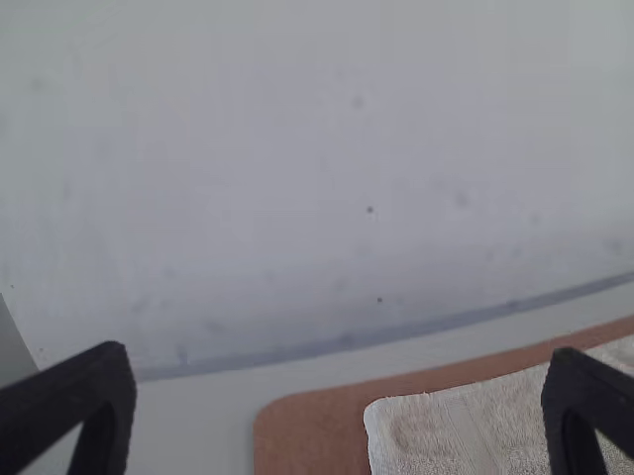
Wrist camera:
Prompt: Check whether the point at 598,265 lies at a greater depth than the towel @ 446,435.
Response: Yes.

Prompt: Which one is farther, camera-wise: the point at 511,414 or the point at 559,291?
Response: The point at 559,291.

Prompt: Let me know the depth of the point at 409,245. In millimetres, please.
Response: 597 mm.

